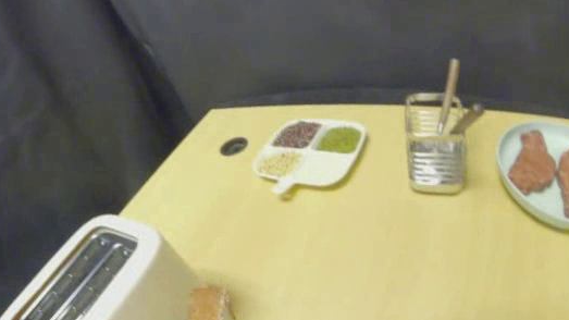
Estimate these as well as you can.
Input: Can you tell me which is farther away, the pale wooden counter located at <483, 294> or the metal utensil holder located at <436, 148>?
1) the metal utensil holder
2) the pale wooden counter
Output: 1) the metal utensil holder
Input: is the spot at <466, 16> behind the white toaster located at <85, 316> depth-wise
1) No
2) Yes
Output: 2) Yes
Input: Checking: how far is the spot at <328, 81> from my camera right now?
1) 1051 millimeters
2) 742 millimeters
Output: 2) 742 millimeters
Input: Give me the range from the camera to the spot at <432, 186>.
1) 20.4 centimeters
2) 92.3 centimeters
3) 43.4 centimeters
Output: 3) 43.4 centimeters
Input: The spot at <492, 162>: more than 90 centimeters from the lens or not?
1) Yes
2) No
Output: 2) No
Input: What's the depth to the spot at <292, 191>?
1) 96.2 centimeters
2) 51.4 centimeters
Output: 2) 51.4 centimeters
